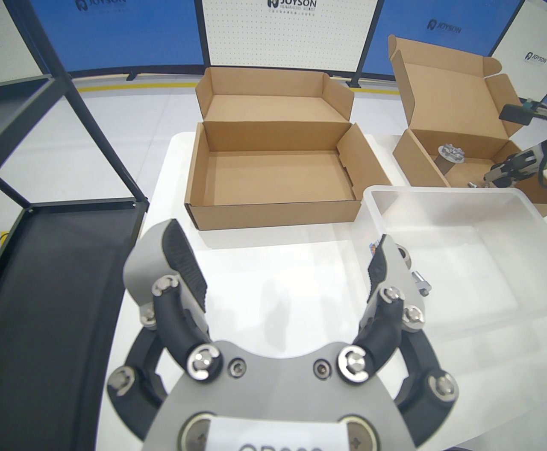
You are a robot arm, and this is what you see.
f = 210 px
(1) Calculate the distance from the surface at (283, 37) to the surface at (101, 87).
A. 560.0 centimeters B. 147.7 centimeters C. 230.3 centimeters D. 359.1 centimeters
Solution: B. 147.7 centimeters
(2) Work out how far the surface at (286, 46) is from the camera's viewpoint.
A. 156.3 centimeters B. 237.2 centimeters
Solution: A. 156.3 centimeters
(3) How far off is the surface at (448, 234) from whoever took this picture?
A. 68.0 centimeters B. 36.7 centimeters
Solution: B. 36.7 centimeters
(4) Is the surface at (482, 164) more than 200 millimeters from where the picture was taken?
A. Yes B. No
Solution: A. Yes
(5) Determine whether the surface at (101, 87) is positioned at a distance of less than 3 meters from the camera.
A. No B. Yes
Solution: B. Yes
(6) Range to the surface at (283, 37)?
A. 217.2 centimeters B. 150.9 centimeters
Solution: B. 150.9 centimeters
